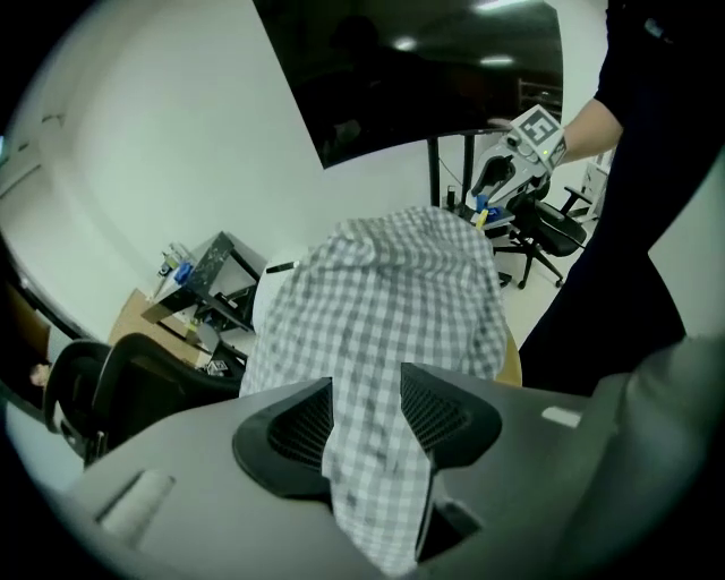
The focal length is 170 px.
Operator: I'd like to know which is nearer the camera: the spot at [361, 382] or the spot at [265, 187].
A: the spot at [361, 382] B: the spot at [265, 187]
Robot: A
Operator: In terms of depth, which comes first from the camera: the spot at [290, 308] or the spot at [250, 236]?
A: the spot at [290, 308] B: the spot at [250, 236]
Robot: A
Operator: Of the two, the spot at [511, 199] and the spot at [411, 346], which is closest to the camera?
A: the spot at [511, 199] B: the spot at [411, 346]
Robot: B
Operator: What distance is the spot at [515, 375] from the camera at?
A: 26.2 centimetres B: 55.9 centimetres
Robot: A
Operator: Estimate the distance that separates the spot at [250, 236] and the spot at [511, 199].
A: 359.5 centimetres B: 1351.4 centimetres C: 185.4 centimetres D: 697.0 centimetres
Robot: C
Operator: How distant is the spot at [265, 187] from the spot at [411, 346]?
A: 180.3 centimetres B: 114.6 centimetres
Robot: B
